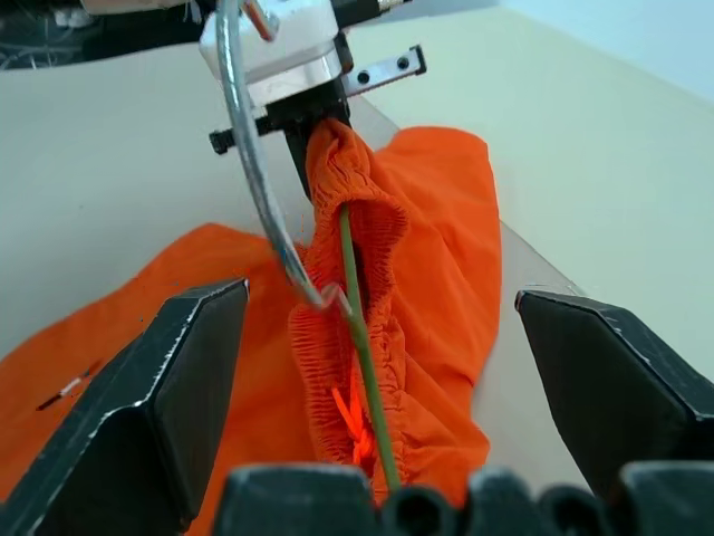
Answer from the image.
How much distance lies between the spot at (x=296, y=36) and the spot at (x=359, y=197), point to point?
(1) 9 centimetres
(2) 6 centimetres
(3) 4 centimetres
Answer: 2
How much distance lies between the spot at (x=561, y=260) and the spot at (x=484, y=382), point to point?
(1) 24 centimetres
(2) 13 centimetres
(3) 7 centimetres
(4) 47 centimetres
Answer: 2
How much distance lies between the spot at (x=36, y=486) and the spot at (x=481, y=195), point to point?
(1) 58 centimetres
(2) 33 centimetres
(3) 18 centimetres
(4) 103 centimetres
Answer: 2
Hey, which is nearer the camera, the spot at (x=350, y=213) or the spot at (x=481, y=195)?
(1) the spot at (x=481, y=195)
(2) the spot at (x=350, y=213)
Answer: 2
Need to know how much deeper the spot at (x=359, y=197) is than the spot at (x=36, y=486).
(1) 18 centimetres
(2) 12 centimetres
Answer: 2
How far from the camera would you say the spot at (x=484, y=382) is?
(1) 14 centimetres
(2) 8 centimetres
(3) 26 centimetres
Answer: 3
